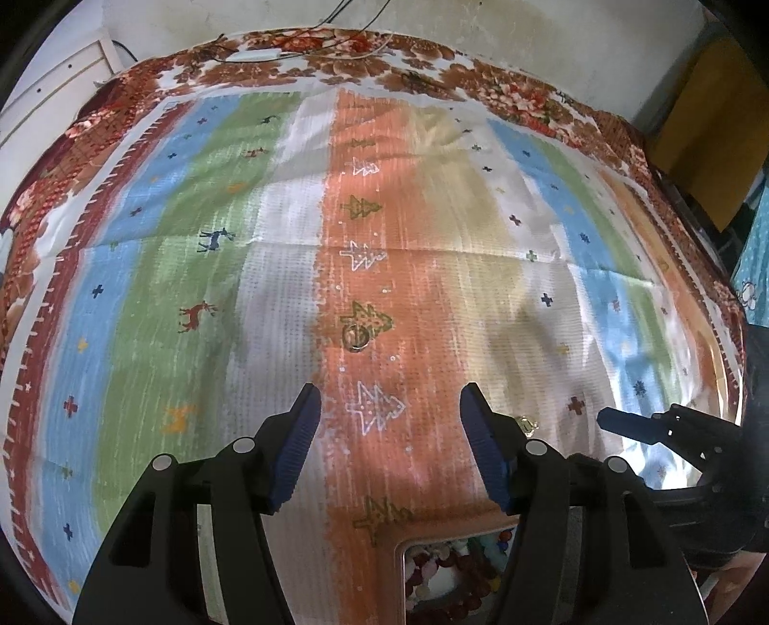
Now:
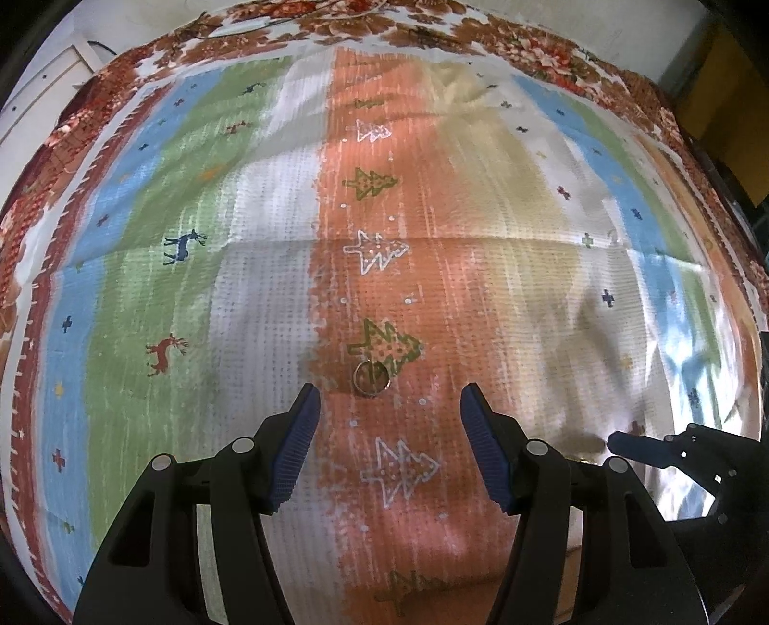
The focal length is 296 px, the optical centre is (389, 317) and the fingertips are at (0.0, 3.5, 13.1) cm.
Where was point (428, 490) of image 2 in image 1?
[396, 425]
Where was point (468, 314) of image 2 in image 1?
[428, 302]
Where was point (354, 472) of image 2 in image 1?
[341, 404]
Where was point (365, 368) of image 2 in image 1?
[352, 332]
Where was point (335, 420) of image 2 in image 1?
[329, 365]
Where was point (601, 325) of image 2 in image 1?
[539, 319]
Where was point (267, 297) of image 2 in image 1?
[282, 281]
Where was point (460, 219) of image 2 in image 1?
[427, 237]
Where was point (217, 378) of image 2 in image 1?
[240, 333]
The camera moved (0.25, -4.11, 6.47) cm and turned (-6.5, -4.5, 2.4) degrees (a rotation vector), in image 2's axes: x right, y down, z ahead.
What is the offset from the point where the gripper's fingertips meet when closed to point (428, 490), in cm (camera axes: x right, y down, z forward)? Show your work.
In image 1: (396, 425)
Lens distortion: too large to triangulate
Estimated depth ≈ 13.8 cm
Right of the camera ≈ 2.1 cm
Down from the camera ≈ 9.2 cm
Offset = (right, down, depth) - fingertips = (2.1, 9.2, 13.8) - (0.0, 3.5, 13.1) = (2.1, 5.7, 0.7) cm
Would closing now pinch that exact spot? no
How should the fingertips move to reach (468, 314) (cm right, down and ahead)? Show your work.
In image 1: (428, 302)
Lens distortion: small
With the camera's turn undone = (428, 302) rotated by (6.5, 4.5, -2.4) degrees = (451, 265)
Shift in y = 265 - 314 = -49 px
Pixels from centre = 265 - 317 = -52 px
Depth = (focal length × move down - pixels from centre × move ahead) / shift = (296 × (-4.11) - (-52) × 6.47) / (-49) = (-1216.56 - (-336.44)) / (-49) = -880.12 / (-49) = 18.0 cm
Right of the camera = (x - centre x) × depth / focal length = (468 - 389) × 18.0 / 296 = 4.8 cm
Down from the camera = (y - centre y) × depth / focal length = (314 - 317) × 18.0 / 296 = -0.2 cm
Offset = (right, down, depth) - fingertips = (4.8, -0.2, 18.0) - (0.0, 3.5, 13.1) = (4.8, -3.7, 4.9) cm
Would closing now pinch that exact spot? no
